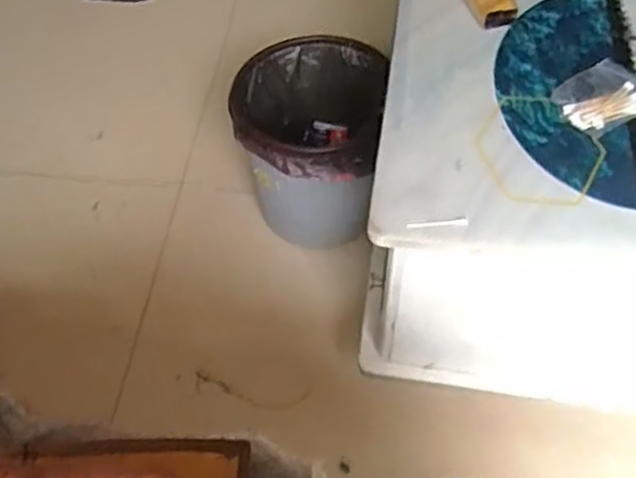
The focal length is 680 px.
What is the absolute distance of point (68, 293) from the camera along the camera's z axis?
1138mm

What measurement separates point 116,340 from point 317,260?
35.3 cm

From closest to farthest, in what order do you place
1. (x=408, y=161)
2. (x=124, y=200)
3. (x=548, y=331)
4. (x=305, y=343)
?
(x=408, y=161) < (x=548, y=331) < (x=305, y=343) < (x=124, y=200)

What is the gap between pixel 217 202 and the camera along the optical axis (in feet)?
3.859

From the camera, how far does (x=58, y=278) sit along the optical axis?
115.1cm

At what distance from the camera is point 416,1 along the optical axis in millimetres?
893

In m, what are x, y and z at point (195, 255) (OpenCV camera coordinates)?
(-0.210, 0.028, 1.149)

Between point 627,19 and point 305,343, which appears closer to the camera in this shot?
point 627,19

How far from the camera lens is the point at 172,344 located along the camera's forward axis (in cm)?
109.9

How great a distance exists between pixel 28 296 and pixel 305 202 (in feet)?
1.662

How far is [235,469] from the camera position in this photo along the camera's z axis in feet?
1.755

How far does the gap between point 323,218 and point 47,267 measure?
491mm

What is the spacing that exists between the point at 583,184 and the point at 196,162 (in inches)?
32.10

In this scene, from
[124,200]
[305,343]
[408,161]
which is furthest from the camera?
[124,200]

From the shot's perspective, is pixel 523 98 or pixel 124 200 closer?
pixel 523 98

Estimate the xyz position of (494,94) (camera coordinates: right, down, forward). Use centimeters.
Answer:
(19.5, -16.2, 78.6)

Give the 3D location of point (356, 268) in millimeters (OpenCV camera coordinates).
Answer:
(58, 47, 1108)

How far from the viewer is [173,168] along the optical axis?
1379 mm

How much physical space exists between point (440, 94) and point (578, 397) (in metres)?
0.428

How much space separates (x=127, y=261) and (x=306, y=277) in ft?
1.019

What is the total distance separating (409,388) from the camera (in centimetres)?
96.2

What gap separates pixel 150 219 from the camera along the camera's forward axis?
1189 millimetres

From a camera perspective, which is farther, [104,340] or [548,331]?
[104,340]
